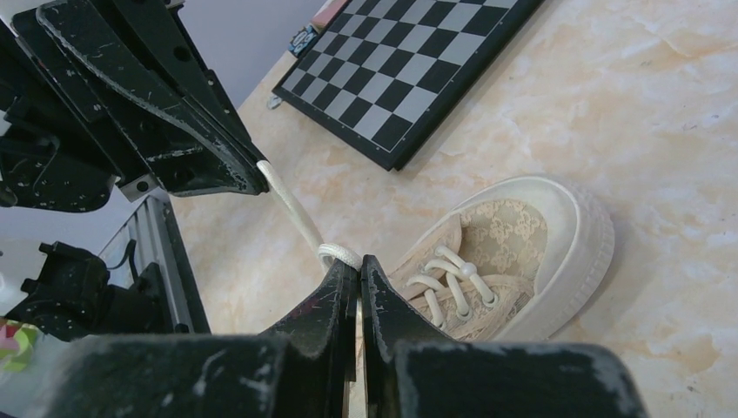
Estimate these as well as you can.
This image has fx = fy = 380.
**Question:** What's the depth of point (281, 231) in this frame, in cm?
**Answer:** 43.3

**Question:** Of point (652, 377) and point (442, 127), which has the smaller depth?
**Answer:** point (652, 377)

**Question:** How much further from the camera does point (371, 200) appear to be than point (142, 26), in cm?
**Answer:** 19.5

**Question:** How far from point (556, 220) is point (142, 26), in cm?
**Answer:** 23.4

